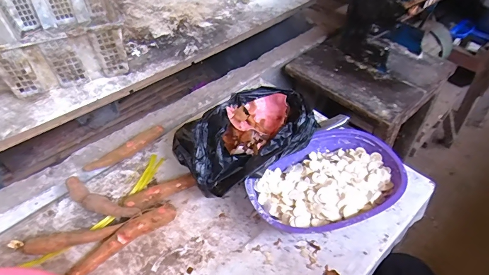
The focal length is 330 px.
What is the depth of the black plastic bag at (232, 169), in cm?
71.1
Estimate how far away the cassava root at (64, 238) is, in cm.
62.6
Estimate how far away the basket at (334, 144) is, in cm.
65.6
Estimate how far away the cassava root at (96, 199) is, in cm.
67.9
